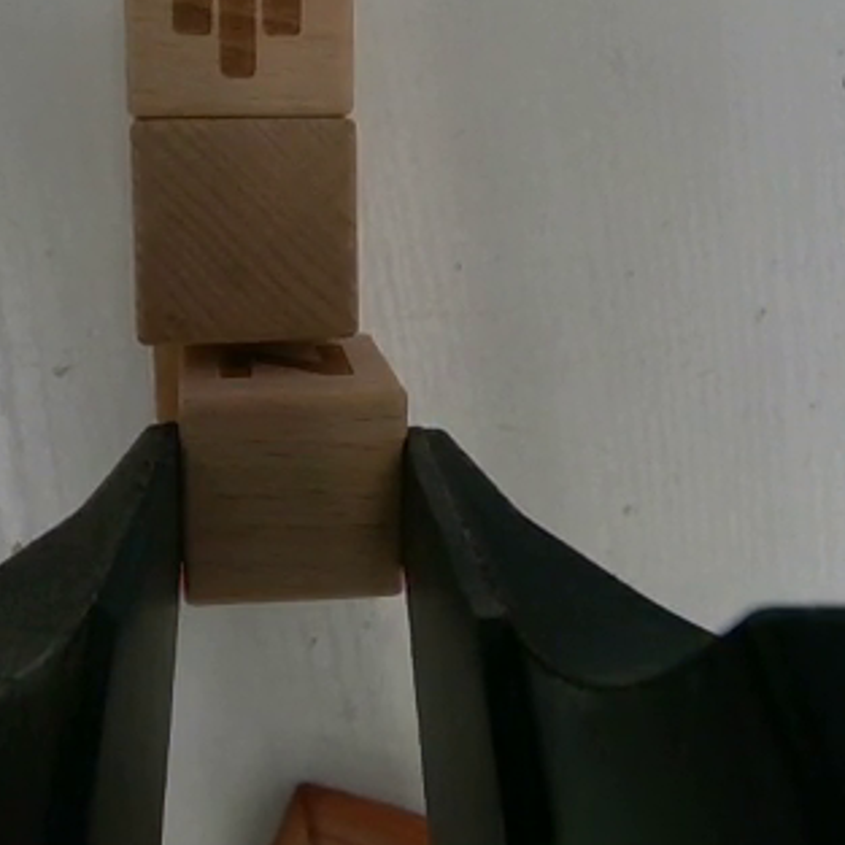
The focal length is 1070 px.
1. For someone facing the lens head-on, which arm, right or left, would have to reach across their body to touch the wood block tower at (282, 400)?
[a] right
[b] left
[b] left
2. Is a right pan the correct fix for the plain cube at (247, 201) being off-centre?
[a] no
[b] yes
[a] no
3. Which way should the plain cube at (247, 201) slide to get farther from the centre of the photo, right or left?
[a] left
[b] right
[a] left
